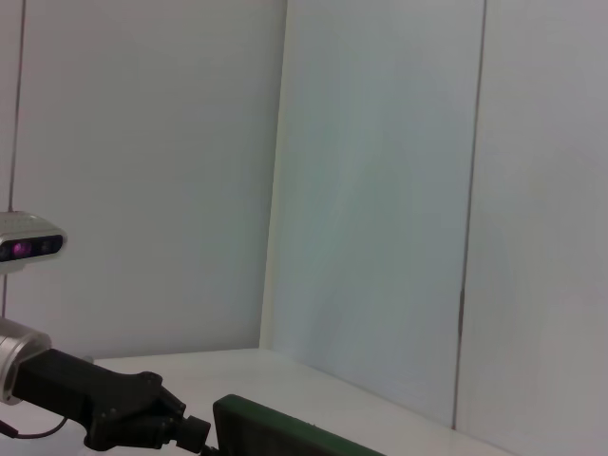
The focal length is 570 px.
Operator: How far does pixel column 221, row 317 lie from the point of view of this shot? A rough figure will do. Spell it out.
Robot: Ninety-two centimetres
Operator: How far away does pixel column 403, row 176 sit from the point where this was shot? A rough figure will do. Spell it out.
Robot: Seventy centimetres
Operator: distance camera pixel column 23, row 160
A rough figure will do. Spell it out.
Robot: Seventy-four centimetres
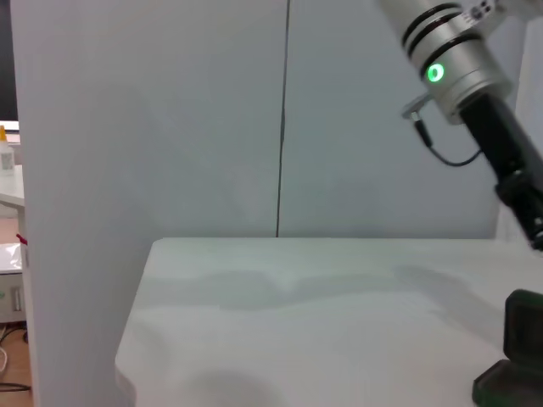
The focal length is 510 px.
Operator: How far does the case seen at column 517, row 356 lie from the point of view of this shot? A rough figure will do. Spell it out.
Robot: Forty-one centimetres
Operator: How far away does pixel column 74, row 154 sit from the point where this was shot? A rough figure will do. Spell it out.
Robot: Seventy-seven centimetres
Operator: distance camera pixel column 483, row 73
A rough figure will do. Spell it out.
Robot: Forty-four centimetres
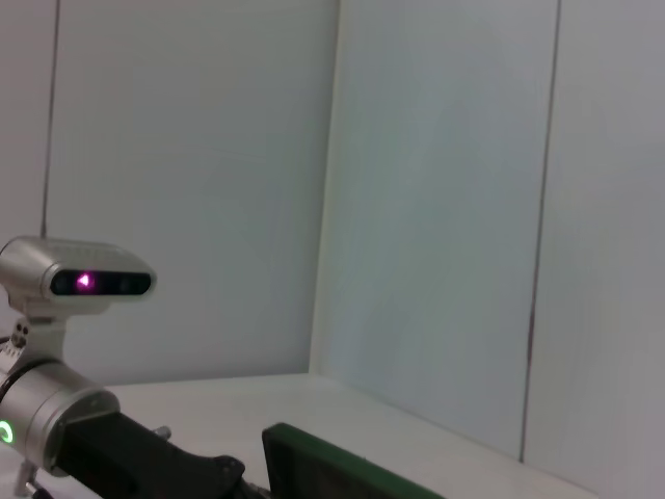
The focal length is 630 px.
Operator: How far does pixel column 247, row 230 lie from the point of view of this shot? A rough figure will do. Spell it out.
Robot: Eighty-nine centimetres
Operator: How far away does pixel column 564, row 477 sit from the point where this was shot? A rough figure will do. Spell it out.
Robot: Fifty-eight centimetres
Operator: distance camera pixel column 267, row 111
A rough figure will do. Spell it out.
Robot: Eighty-eight centimetres
